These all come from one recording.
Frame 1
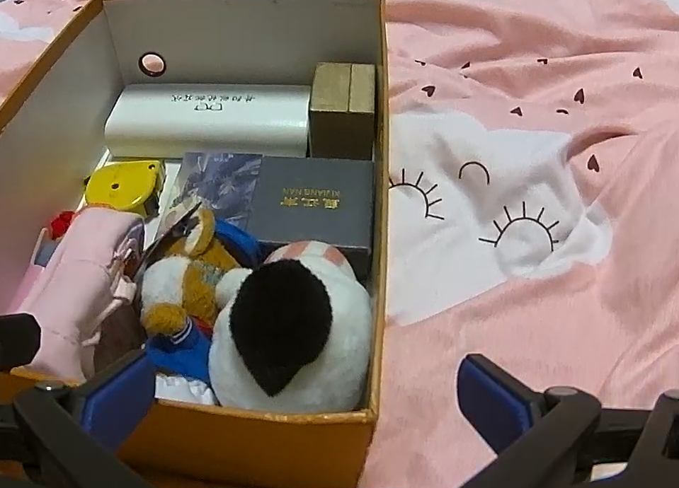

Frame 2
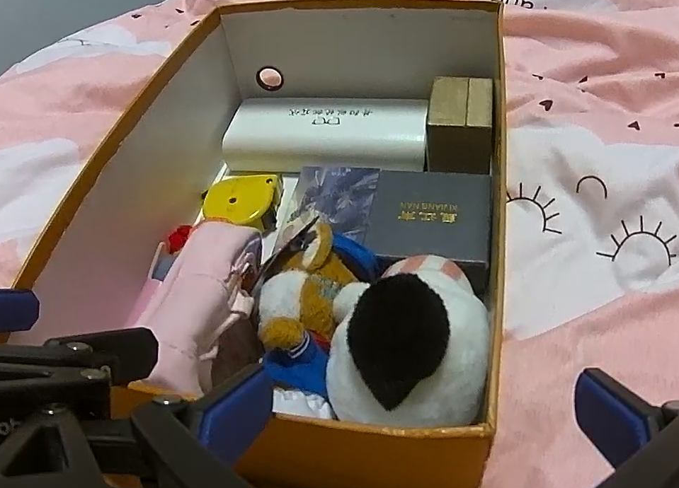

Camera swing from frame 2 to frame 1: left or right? right
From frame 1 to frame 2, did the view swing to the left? yes
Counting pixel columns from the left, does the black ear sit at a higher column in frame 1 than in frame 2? no
